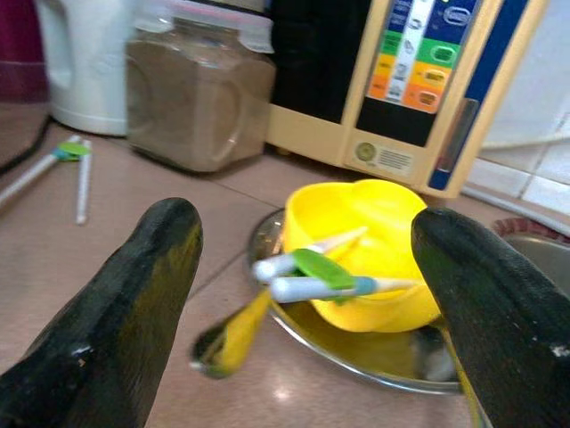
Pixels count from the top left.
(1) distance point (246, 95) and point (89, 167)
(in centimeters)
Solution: ~15.1cm
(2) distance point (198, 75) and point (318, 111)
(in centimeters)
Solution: ~12.7cm
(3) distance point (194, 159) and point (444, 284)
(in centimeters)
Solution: ~26.7cm
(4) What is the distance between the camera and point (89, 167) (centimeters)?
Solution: ~31.4cm
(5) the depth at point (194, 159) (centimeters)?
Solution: ~31.7cm
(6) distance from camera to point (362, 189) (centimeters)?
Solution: ~25.2cm
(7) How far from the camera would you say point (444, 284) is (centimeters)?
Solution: ~8.7cm
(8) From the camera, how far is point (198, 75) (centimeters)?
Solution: ~28.4cm
